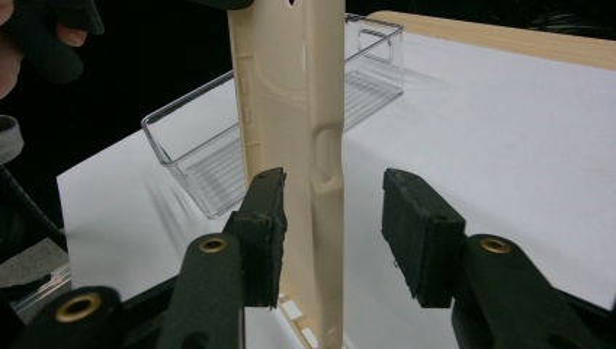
In this picture, how far from the camera is the point at 82,166 in centimetres?
Approx. 41.4 centimetres

What's the difference between how far the point at 480,38 is and how far the point at 573,108 is from the camera in centimetres?
Approx. 15.4 centimetres

What is the depth value of the point at 461,55 in centimetres?
Approx. 37.3 centimetres

Does the point at 458,194 or the point at 400,197 sit farther from the camera?
The point at 458,194

In three-dimensional space, how far apart are the point at 458,194 and the point at 573,108 in centimetres?
Approx. 13.9 centimetres

